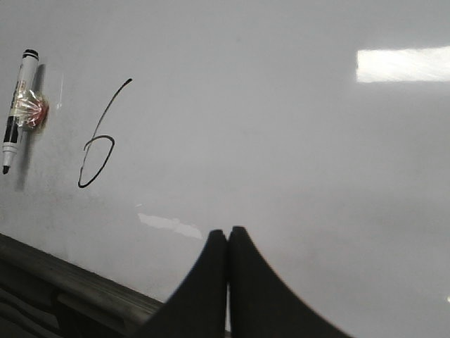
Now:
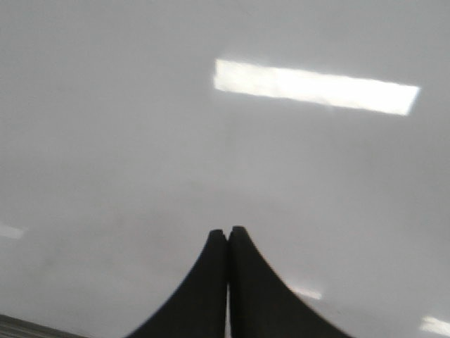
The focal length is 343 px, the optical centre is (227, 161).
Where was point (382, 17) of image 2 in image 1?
out of view
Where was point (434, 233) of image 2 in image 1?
out of view
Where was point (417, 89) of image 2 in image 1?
out of view
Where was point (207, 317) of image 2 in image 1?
on the gripper
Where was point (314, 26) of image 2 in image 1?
out of view
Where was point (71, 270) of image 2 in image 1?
hidden
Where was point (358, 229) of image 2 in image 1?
out of view
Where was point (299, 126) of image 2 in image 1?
out of view
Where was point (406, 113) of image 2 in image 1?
out of view
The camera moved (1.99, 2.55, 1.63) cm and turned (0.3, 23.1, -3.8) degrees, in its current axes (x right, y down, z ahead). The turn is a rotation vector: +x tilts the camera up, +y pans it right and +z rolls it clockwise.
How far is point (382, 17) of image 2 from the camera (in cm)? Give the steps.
Same point in image 1: out of view, so can't triangulate
Depth ≈ 21.7 cm
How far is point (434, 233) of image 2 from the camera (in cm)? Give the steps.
Same point in image 1: out of view, so can't triangulate
Depth ≈ 18.2 cm
